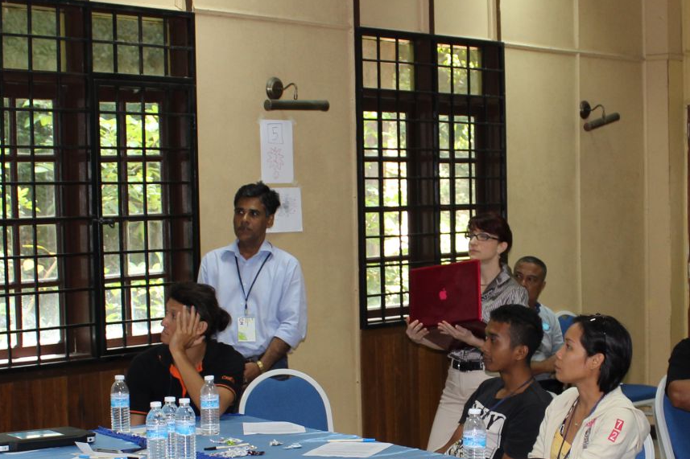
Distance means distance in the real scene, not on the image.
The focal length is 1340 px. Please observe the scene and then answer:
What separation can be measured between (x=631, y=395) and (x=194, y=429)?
413 cm

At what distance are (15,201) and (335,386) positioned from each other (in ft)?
7.29

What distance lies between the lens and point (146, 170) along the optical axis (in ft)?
21.6

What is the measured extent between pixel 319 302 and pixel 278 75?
4.08ft

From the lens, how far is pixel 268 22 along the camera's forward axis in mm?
7094

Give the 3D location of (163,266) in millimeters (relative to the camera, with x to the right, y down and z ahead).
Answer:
(-892, 186, 6637)

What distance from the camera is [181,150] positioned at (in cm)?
671

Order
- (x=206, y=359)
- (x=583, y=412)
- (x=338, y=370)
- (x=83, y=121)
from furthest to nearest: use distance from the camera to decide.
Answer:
1. (x=338, y=370)
2. (x=83, y=121)
3. (x=206, y=359)
4. (x=583, y=412)

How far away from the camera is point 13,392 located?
597 centimetres

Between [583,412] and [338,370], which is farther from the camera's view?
[338,370]

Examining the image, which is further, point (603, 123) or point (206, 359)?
point (603, 123)

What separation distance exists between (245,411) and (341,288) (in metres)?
2.20

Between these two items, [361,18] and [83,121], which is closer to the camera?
[83,121]

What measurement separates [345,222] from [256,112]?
2.88ft

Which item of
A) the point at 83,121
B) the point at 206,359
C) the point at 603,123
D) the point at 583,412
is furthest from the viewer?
the point at 603,123

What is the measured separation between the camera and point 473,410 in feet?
15.8

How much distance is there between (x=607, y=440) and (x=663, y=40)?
6.13m

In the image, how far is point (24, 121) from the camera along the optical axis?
20.0 ft

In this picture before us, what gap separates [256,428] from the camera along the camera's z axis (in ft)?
16.2

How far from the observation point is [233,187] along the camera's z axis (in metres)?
6.90

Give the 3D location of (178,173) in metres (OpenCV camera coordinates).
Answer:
(-0.82, -0.27, 6.72)

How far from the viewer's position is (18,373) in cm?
599

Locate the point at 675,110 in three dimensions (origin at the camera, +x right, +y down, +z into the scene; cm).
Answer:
(245, -88, 982)
